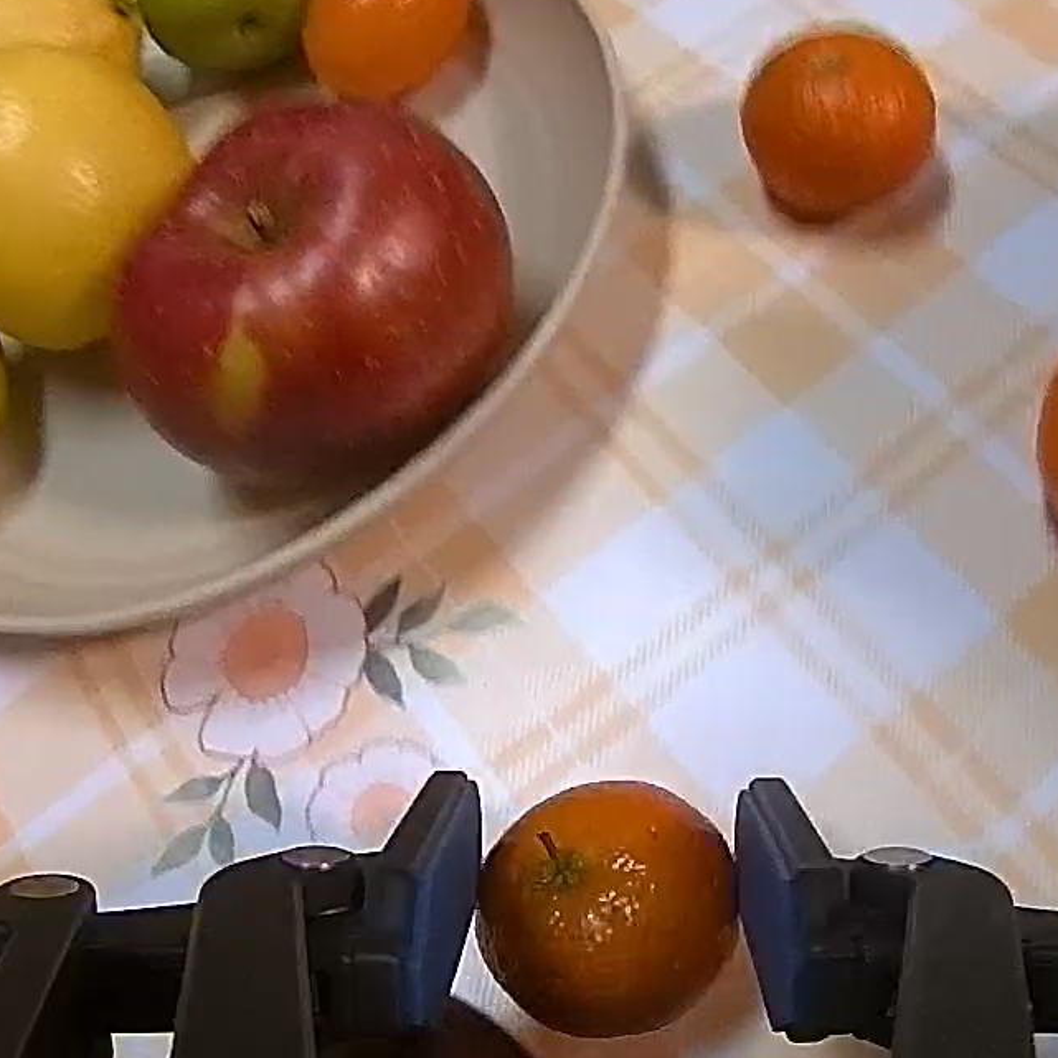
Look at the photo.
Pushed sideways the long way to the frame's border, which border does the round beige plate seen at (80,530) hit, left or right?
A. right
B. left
A
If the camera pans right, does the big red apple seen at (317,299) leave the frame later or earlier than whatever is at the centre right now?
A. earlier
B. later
A
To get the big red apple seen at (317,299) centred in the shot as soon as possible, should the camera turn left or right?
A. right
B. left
B
